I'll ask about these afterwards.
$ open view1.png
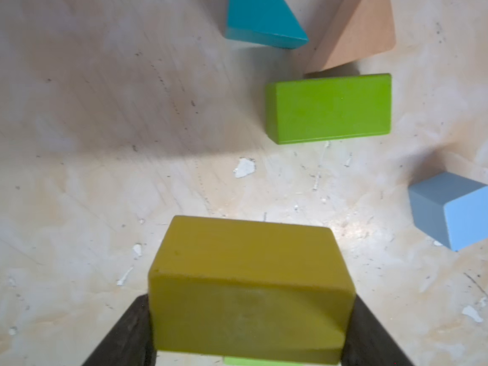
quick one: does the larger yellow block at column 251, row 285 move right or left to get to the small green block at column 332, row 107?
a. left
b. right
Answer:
b. right
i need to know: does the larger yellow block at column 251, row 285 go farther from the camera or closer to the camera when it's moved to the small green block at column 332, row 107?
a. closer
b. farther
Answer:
b. farther
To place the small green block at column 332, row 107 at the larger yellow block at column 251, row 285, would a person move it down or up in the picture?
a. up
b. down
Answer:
b. down
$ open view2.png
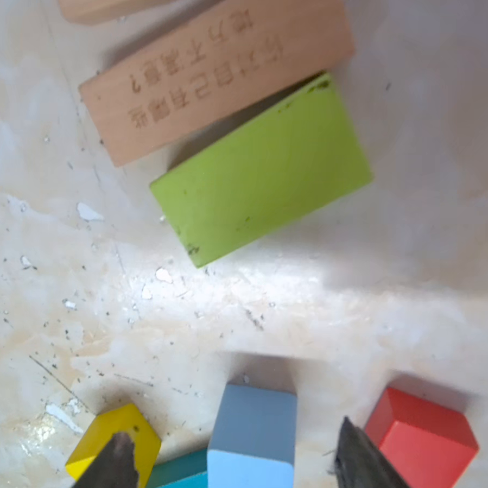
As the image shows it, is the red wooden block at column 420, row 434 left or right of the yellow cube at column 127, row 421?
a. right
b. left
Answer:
a. right
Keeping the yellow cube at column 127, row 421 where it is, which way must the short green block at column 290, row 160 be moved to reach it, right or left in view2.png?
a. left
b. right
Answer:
a. left
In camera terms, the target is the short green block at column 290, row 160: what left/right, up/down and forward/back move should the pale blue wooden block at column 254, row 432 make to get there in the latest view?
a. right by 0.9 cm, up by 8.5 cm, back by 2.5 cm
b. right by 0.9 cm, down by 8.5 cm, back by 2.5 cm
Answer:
a. right by 0.9 cm, up by 8.5 cm, back by 2.5 cm
